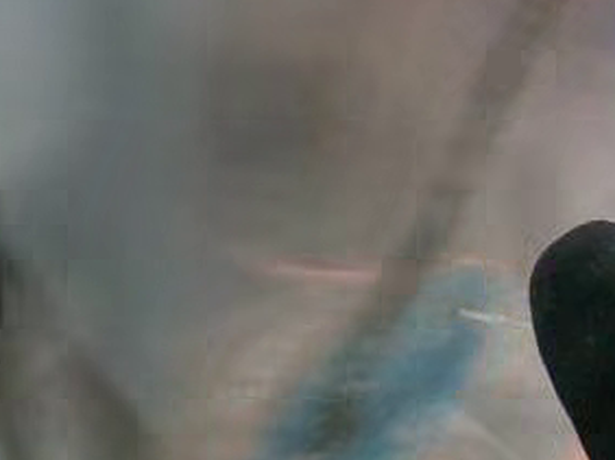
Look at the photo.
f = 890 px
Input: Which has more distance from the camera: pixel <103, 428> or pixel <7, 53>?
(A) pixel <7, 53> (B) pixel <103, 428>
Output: B
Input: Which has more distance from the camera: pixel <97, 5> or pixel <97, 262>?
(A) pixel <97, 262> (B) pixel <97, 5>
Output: A
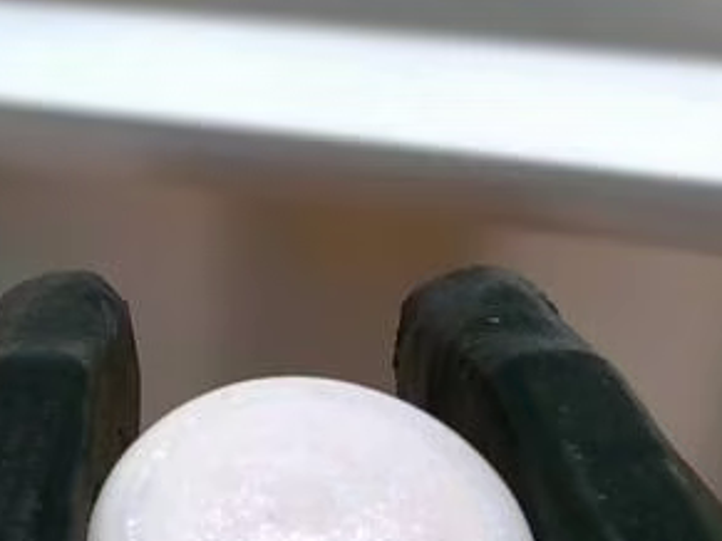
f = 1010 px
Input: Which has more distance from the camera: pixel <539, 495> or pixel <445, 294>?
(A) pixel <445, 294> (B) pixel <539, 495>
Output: A
